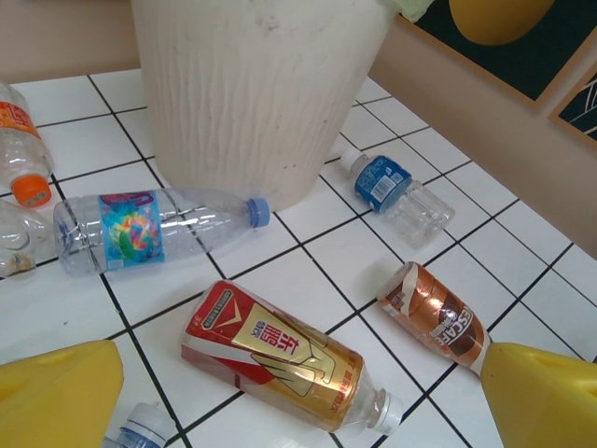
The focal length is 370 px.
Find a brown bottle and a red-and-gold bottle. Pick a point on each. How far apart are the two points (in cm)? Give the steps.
Brown bottle: pixel (438, 318), depth ≈ 34.6 cm
Red-and-gold bottle: pixel (281, 358), depth ≈ 27.4 cm
Gap in the image plane ≈ 14.6 cm
Depth gap = 34.6 - 27.4 = 7.2 cm
Straight-line distance = √(gap in the image plane² + depth gap²) = √(14.6² + 7.2²) = 16.3 cm
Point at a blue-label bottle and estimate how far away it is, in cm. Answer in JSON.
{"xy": [150, 229], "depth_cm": 32.1}
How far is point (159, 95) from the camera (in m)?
0.348
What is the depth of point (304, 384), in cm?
27.1
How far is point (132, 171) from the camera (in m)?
0.440
